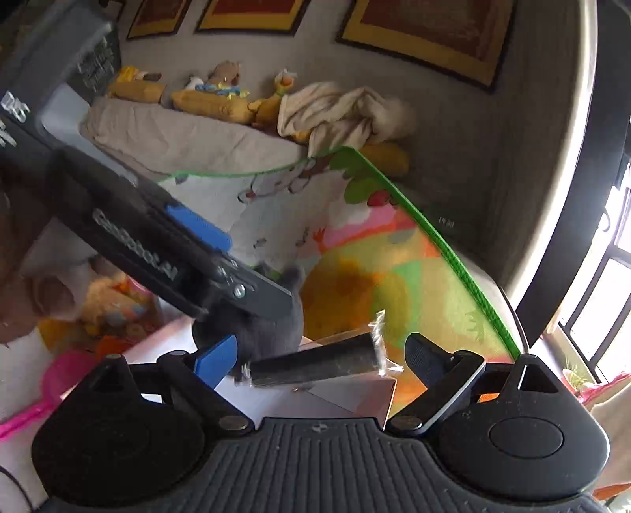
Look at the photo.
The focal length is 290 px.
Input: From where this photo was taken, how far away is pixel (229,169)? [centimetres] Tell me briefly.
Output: From where the picture was taken, pixel (229,169) is about 104.6 cm away.
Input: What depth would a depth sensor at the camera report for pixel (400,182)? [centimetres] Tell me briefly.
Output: The estimated depth of pixel (400,182) from the camera is 94.9 cm.
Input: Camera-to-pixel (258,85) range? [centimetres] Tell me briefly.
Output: From the viewpoint of this photo, pixel (258,85) is 115.8 cm away.
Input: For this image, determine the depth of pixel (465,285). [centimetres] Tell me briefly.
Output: The camera is separated from pixel (465,285) by 29.5 cm.
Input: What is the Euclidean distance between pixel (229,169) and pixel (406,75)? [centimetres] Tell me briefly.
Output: From pixel (229,169) to pixel (406,75) it is 78.7 cm.
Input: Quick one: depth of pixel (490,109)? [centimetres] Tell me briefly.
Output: The range from the camera to pixel (490,109) is 86.5 cm.
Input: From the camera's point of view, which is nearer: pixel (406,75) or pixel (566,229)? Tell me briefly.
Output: Out of pixel (406,75) and pixel (566,229), closest to the camera is pixel (566,229).
